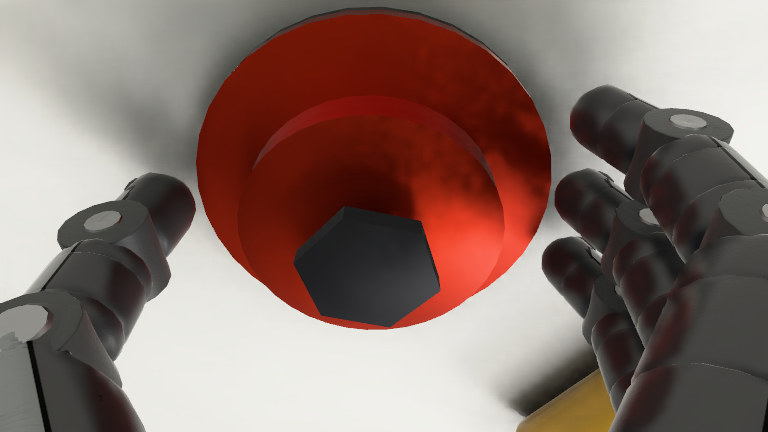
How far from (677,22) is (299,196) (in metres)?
0.105

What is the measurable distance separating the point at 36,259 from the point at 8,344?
0.112 m

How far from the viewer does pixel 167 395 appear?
217mm

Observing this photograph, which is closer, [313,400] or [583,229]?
[583,229]

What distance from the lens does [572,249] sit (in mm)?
138

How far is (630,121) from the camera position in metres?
0.103

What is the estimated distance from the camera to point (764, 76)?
13.1cm

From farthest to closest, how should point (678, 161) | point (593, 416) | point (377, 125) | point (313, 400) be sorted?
point (313, 400) > point (593, 416) > point (377, 125) > point (678, 161)

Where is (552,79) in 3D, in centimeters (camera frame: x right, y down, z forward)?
(4.6, -3.7, 13.2)

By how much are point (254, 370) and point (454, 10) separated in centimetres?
16.2

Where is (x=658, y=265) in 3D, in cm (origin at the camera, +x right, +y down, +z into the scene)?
(5.5, 1.0, 9.7)

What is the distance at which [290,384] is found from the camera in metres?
0.211

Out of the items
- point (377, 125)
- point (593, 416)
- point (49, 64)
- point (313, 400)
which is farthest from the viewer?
point (313, 400)

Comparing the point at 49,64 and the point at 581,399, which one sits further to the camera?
the point at 581,399

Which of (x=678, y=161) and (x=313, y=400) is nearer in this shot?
(x=678, y=161)

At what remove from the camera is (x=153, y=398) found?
21.9 centimetres

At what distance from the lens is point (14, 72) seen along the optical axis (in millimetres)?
134

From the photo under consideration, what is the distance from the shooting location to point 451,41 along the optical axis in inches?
4.64

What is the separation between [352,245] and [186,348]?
0.127 m

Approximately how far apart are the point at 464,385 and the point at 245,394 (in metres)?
0.097

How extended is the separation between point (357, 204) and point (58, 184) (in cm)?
10.4

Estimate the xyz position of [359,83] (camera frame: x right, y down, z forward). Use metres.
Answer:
(-0.006, -0.033, 0.122)

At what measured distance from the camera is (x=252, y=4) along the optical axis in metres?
0.123
